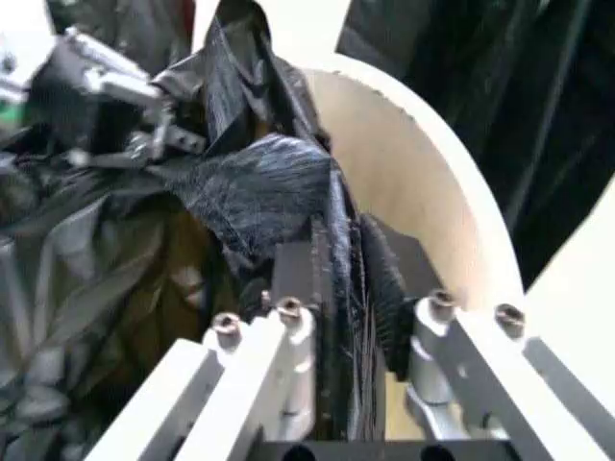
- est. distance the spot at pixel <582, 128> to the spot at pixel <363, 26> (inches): 9.1
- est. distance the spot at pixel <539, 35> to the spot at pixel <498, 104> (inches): 2.2
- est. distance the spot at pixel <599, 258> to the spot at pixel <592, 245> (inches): 0.7
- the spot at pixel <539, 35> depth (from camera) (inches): 11.7
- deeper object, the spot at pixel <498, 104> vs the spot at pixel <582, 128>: spot at pixel <498, 104>
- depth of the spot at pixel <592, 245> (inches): 13.2
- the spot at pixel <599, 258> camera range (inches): 13.4
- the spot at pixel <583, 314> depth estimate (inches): 14.2
